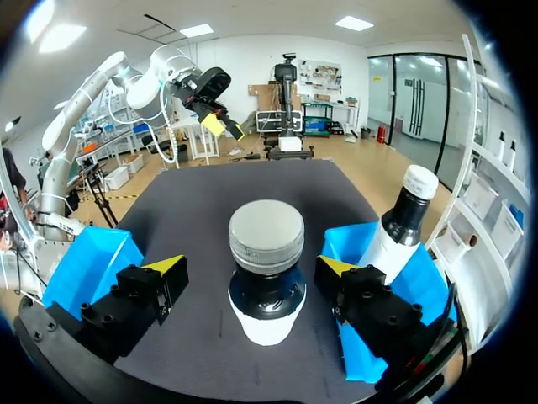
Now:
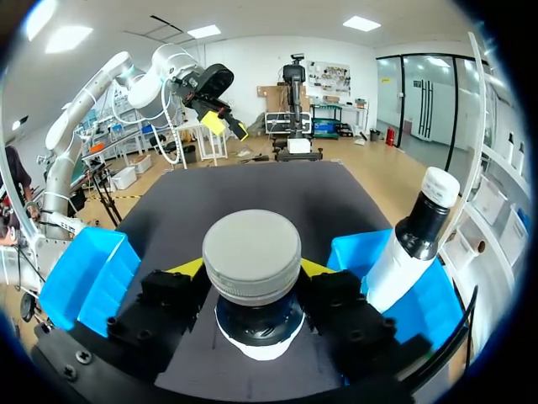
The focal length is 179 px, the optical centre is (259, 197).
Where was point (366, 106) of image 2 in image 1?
[357, 104]
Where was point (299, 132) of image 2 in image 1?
[290, 130]
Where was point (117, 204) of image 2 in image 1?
[111, 205]
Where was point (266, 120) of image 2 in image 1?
[257, 119]
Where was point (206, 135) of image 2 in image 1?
[197, 133]
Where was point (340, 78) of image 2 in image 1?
[332, 77]
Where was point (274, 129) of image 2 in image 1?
[265, 127]
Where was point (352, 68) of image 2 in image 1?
[344, 67]
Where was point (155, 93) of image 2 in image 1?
[153, 94]
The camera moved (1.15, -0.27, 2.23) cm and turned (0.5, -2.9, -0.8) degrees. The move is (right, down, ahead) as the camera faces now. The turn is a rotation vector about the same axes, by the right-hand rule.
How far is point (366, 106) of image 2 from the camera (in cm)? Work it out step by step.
Same point in image 1: (357, 104)
Lens distortion: too large to triangulate
Depth ≈ 337.8 cm
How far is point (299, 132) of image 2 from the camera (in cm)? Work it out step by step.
Same point in image 1: (290, 130)
Lens distortion: small
Corrected for the turn = (290, 130) rotated by (-0.5, 2.9, 0.8) degrees = (300, 132)
Disparity in x = 300 − 299 = 1 px, too small to triangulate
Depth ≈ 234.5 cm
